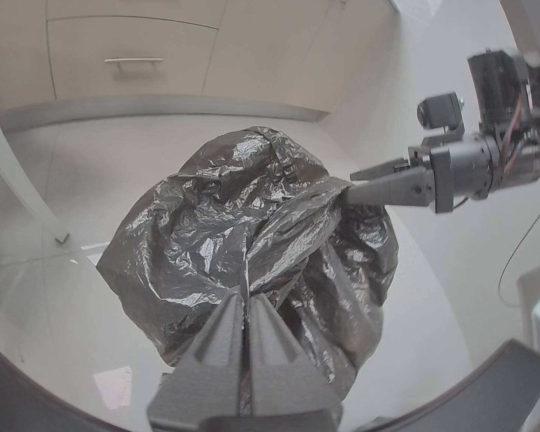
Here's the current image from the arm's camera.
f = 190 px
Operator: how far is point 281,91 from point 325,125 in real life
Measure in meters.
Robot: 0.468 metres
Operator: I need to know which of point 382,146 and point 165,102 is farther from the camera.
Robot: point 382,146
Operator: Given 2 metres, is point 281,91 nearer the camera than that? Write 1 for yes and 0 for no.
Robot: 1
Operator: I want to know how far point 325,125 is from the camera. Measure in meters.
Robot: 1.076 metres
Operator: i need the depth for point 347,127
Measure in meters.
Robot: 0.978 metres
